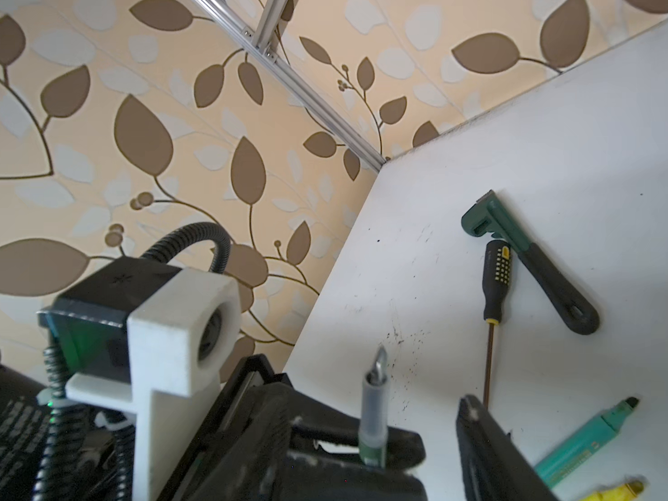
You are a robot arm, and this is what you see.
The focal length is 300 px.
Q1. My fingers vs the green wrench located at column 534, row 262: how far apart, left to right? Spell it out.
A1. right by seventeen centimetres

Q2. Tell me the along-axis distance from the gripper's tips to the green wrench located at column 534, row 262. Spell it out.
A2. twenty-one centimetres

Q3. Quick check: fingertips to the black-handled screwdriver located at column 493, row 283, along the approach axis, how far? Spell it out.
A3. twenty-two centimetres

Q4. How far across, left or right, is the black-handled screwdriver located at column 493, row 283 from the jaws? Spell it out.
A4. right by fourteen centimetres

